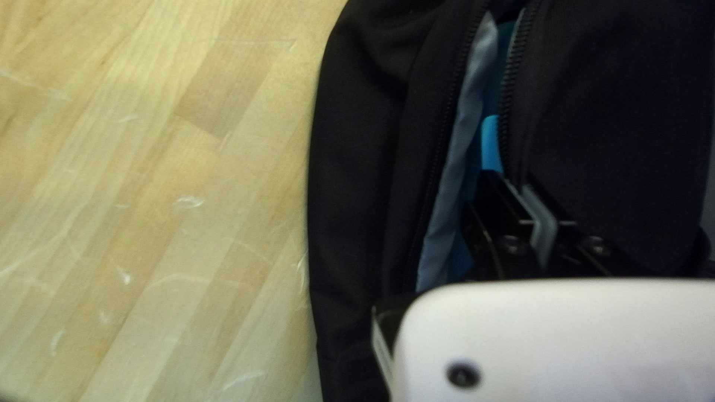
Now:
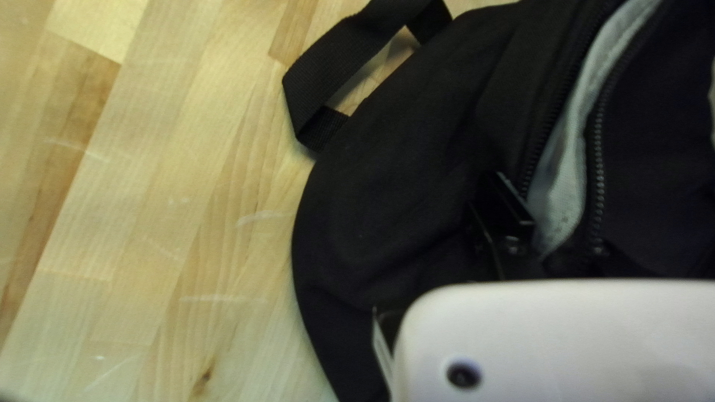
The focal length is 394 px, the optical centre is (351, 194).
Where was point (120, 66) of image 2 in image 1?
out of view
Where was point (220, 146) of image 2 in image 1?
out of view
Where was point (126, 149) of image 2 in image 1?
out of view
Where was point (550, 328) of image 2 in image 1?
on the gripper
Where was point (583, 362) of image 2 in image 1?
on the gripper
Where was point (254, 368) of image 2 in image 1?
[38, 194]
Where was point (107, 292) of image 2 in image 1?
out of view
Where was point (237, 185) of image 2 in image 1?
out of view
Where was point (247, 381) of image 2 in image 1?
[24, 211]
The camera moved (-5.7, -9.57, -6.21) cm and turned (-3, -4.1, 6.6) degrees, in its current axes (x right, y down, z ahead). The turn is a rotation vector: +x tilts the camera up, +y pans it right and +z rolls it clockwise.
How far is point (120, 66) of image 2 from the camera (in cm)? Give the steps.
Match in image 1: out of view, so can't triangulate
Estimated depth ≈ 17.1 cm
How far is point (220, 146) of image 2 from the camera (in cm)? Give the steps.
Match in image 1: out of view, so can't triangulate
Estimated depth ≈ 19.9 cm
